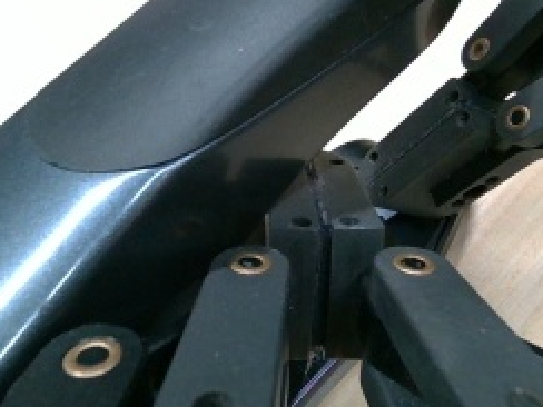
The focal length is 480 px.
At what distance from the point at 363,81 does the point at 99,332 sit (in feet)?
0.194

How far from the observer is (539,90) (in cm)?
8.6

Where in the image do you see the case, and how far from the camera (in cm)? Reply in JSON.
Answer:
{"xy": [134, 114], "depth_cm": 8.7}

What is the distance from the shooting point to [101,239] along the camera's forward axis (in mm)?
78

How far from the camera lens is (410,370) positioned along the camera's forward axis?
0.063 metres

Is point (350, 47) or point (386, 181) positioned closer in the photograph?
point (350, 47)

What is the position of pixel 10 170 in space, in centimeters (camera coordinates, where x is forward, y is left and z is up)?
(8.7, 4.8, 0.6)

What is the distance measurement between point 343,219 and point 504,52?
0.159 ft

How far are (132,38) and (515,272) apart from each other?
12.2 cm

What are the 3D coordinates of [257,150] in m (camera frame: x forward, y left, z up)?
(0.078, 0.002, 0.009)

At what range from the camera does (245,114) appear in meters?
0.076

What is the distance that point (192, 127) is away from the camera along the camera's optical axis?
81 mm

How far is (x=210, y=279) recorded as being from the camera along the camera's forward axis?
71mm

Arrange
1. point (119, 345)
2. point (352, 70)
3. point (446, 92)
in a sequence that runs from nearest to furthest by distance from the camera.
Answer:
point (119, 345), point (352, 70), point (446, 92)

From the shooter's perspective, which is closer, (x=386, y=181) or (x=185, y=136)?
(x=185, y=136)

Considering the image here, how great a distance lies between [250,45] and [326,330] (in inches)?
2.07

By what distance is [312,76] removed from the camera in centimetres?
7.7

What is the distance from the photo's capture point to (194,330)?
2.40 inches
